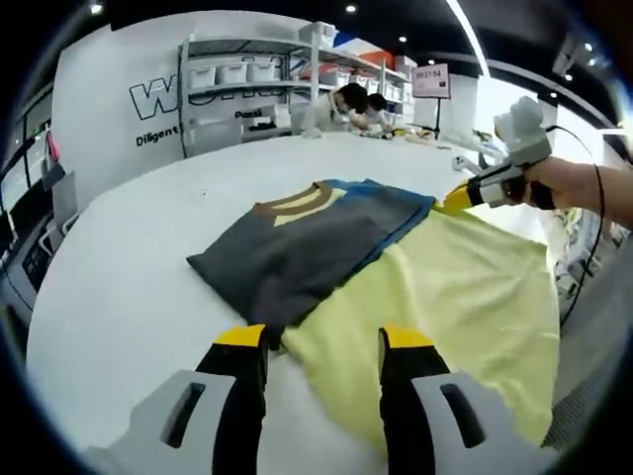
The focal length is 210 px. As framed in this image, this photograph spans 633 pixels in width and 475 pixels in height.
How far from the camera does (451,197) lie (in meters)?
0.24

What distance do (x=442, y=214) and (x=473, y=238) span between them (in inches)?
2.81

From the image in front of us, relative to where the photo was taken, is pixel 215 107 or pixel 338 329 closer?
pixel 338 329

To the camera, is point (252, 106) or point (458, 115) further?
point (458, 115)

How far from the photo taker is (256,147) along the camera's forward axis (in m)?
0.80

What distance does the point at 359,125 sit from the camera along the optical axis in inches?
61.15

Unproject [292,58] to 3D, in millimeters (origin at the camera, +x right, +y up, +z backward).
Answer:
(-430, 2594, -2216)

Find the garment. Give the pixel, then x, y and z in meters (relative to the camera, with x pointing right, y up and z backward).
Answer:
[307, 247], at (-0.015, -0.011, -0.212)

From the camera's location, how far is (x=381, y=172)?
472mm

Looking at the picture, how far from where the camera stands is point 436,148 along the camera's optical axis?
0.95m

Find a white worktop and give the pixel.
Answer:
(129, 287)

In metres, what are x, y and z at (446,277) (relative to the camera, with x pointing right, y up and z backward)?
(0.126, -0.041, -0.183)

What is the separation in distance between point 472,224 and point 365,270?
21.9cm

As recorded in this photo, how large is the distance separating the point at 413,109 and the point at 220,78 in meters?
4.29

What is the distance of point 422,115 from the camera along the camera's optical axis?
3833 mm

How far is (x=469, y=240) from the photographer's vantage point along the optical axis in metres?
0.24

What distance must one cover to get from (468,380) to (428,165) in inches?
26.76

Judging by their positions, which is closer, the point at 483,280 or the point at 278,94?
the point at 483,280

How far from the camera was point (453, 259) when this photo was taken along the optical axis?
206 mm
